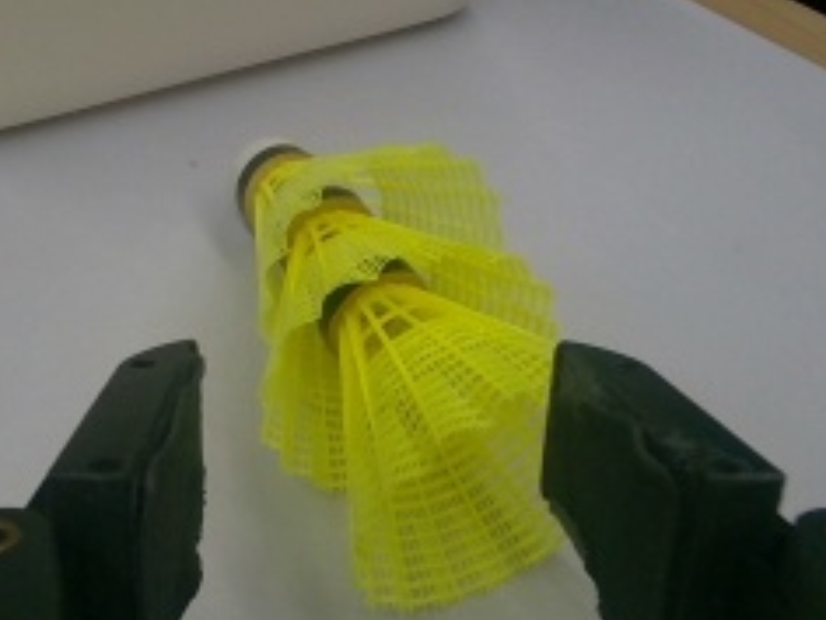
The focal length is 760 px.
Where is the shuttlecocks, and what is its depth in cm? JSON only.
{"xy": [411, 366], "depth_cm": 14.1}
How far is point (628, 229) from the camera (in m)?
0.242
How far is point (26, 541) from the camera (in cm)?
6.6
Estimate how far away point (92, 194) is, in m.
0.235
